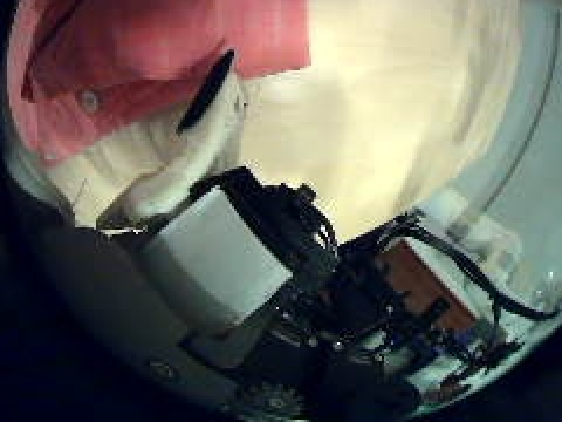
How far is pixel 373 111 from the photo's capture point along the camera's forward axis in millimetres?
103

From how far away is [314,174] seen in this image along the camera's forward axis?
14.1 cm

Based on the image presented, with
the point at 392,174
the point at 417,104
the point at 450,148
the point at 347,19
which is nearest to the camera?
the point at 347,19

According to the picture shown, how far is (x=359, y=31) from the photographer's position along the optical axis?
54 millimetres

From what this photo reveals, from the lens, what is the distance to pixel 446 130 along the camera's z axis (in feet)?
0.52

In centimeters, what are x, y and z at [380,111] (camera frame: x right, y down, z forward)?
(7.5, -6.8, 10.5)

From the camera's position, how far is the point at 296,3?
0.134 feet

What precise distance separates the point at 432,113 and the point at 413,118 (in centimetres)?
3.6

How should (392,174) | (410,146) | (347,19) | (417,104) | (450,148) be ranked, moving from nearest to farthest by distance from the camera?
1. (347,19)
2. (417,104)
3. (410,146)
4. (392,174)
5. (450,148)

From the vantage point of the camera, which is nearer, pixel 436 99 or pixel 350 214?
pixel 436 99

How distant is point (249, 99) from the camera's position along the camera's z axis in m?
0.08

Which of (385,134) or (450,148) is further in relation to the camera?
(450,148)

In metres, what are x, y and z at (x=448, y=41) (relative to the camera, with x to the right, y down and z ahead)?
(0.149, -0.124, 0.058)

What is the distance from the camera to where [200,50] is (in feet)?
0.18

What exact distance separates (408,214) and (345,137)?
440mm

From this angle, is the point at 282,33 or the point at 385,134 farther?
the point at 385,134

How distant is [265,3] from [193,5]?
3.4 centimetres

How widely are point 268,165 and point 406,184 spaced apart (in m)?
0.20

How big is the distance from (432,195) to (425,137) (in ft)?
0.89

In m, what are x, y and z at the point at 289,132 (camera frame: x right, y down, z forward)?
(0.004, -0.046, 0.103)

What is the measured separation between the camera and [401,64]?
74 millimetres

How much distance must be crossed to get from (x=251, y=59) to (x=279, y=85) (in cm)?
2.1

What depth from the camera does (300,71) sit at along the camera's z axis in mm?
71
